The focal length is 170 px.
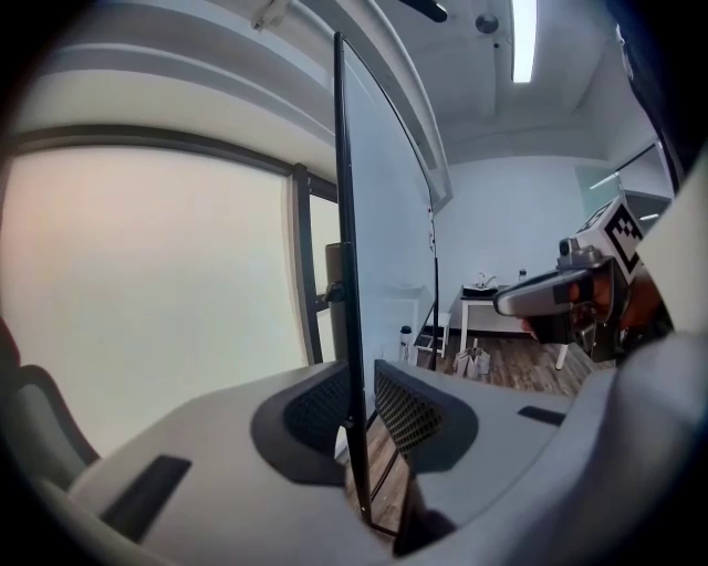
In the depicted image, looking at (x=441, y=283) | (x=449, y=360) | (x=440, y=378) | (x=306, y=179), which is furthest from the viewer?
(x=441, y=283)

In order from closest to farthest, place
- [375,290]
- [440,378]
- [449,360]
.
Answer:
1. [440,378]
2. [375,290]
3. [449,360]

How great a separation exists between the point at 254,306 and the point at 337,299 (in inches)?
32.77

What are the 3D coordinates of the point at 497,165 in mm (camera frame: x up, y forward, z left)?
(1570, 1593, -1888)

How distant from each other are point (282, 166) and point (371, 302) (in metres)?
1.072

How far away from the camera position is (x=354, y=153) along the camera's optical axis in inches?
8.79

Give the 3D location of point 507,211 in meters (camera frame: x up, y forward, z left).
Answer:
(0.901, 1.652, -1.941)

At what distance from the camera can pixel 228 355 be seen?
2.249ft

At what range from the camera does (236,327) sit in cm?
73.0

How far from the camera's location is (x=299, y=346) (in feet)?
3.422

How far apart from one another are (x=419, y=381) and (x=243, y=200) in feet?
3.456

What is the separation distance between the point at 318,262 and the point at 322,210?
38.9 centimetres

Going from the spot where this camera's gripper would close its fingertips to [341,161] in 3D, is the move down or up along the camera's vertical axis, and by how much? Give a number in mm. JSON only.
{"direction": "up", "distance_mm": 219}

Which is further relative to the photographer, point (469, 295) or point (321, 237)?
point (469, 295)

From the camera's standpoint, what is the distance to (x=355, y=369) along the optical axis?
0.707ft

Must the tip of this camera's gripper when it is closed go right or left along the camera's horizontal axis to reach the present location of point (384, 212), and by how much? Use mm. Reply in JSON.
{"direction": "right", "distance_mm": 46}

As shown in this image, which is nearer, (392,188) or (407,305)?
(392,188)

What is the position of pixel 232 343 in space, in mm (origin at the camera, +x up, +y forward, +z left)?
(-321, 710, 639)

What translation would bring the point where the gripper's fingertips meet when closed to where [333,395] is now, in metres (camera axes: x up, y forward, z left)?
(-0.011, -0.027, 0.022)

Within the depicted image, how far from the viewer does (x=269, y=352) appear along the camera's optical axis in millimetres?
873

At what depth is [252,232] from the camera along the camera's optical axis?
0.807 m

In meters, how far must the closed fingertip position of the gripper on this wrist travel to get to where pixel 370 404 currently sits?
0.216

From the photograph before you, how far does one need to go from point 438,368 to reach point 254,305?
1.774m

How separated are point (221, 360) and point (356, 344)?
0.871 metres

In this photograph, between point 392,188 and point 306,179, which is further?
point 306,179

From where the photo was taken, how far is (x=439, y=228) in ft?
7.163

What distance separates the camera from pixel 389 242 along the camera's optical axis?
346mm
